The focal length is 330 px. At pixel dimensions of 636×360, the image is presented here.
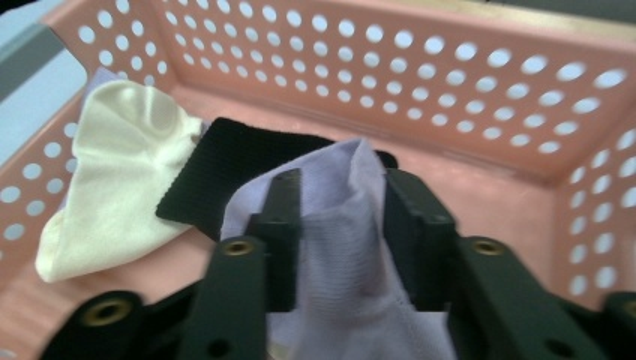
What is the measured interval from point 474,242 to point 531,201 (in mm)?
142

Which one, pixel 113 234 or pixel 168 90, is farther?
pixel 168 90

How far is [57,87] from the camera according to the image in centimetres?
18.7

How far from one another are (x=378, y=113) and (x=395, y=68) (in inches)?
1.37

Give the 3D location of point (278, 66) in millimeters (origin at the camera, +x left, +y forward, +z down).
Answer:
(25, 206, -72)

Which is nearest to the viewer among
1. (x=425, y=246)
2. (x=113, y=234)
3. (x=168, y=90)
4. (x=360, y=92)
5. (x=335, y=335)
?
(x=425, y=246)

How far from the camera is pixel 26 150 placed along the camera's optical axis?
0.554ft

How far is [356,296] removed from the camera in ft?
0.379

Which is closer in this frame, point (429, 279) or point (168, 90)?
point (429, 279)

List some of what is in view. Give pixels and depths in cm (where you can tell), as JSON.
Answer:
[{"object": "cream cloth", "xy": [120, 171], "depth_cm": 17.0}, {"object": "lilac cloth", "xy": [341, 248]}, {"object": "black ribbed cloth", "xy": [227, 168], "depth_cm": 17.8}]

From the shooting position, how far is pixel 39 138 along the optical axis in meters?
0.173

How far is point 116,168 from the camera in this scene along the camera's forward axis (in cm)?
16.9

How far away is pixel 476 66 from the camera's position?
157mm

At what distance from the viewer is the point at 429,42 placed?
0.514 feet

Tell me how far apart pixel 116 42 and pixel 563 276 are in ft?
0.905

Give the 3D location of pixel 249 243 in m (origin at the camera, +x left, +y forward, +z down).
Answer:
(0.015, 0.071, 0.014)

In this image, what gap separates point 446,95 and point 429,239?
125 mm

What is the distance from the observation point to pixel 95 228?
15.5cm
